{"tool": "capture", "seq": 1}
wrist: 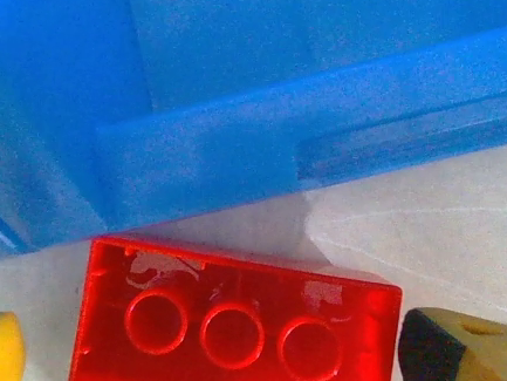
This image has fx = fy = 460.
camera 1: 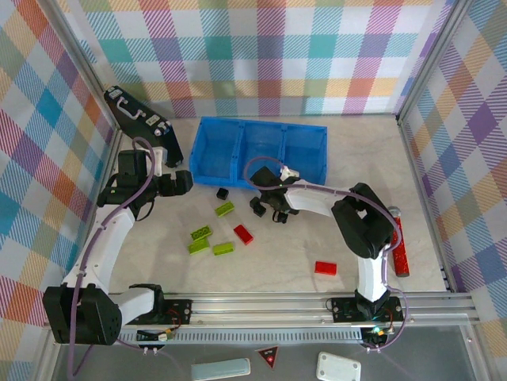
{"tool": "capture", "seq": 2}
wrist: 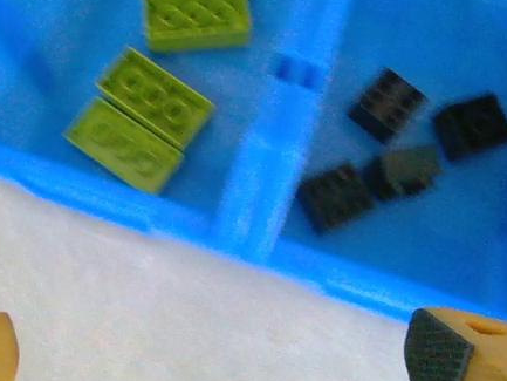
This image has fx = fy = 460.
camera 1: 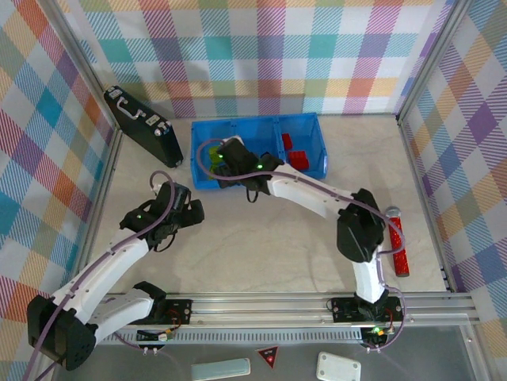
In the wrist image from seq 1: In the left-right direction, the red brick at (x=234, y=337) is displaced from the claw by 0.005 m to the right.
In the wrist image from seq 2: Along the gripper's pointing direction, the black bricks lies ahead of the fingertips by 0.187 m.
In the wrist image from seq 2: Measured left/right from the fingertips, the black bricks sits 0.104 m to the right.
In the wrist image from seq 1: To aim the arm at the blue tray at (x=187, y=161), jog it 0.004 m to the left and 0.045 m up.
